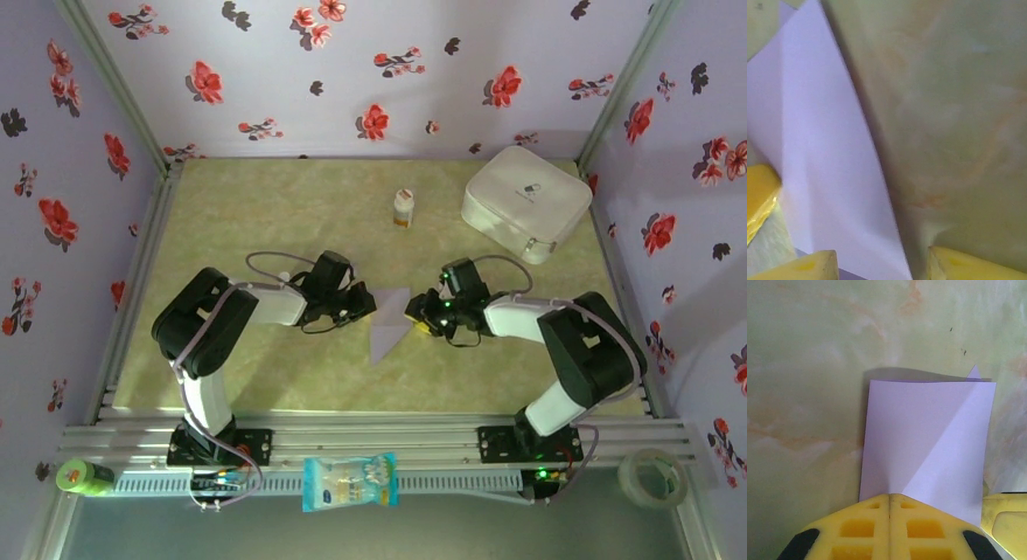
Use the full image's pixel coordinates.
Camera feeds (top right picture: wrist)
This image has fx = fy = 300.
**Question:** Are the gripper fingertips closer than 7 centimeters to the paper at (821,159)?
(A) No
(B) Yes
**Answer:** B

